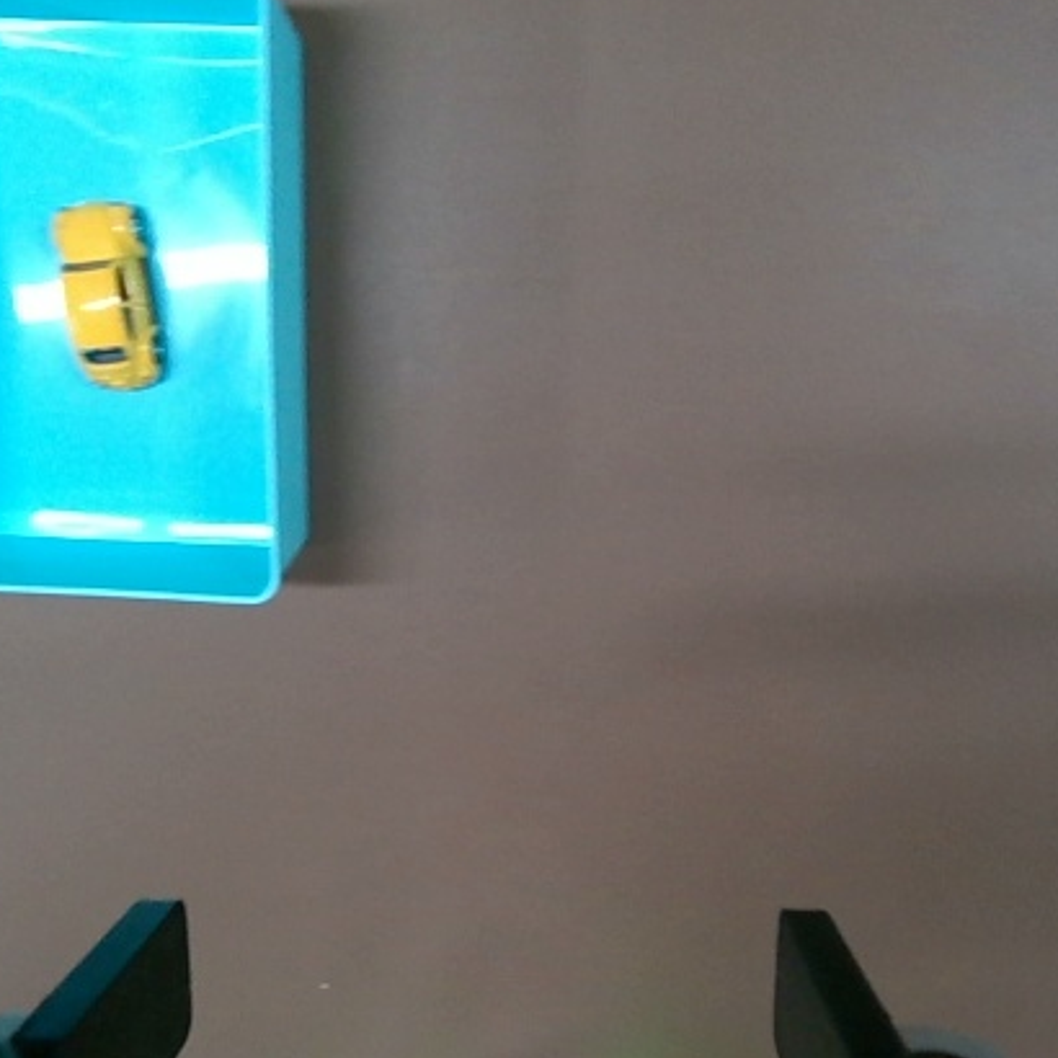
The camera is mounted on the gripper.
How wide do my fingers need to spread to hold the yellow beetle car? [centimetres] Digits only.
4.6

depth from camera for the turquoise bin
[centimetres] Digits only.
54.7

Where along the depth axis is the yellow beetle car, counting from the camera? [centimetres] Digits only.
56.6

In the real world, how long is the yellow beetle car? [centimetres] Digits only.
10.5

